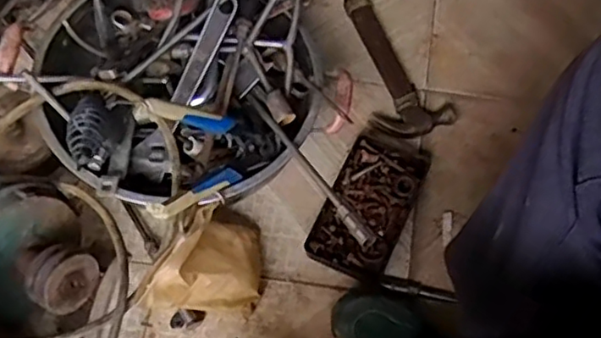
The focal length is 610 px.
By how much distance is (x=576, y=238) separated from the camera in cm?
37.5

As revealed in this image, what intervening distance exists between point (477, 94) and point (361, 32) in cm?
20.2

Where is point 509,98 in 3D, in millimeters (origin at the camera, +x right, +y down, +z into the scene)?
(316, -107, 907)

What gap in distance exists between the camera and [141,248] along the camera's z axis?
791mm

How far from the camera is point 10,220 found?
66.6cm

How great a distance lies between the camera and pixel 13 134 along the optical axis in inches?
32.80

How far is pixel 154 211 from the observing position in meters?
0.606

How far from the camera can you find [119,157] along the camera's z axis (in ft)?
2.336

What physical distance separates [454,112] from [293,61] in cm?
24.8

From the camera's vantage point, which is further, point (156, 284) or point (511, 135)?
point (511, 135)

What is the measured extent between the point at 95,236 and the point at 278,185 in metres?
0.242

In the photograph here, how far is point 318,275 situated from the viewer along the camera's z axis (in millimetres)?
771

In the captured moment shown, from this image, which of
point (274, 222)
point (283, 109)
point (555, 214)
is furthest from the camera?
point (274, 222)

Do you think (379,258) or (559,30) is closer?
(379,258)

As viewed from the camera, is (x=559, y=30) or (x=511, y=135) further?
(x=559, y=30)

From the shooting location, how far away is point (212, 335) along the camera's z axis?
750 millimetres

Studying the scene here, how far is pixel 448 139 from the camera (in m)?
0.858

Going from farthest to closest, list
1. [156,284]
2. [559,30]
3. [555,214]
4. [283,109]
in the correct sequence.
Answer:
[559,30] > [283,109] > [156,284] > [555,214]

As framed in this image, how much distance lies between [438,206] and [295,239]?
196 mm

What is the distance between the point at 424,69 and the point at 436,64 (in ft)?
0.074

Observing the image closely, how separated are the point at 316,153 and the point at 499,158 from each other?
25.9 centimetres

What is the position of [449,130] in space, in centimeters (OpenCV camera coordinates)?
(21.3, -5.5, 86.2)

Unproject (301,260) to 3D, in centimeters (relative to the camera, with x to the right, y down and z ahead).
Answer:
(0.2, 11.7, 77.8)
